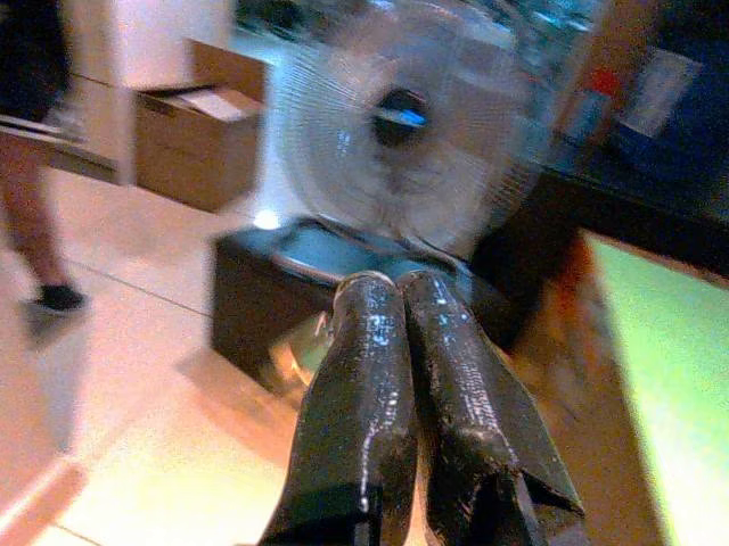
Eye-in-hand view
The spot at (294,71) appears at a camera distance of seventy-seven centimetres.
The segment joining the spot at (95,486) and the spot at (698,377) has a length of eighty-seven centimetres.
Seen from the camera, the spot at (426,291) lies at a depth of nine centimetres.
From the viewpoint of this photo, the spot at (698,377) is forty-three centimetres away.
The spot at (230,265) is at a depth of eighty-nine centimetres.
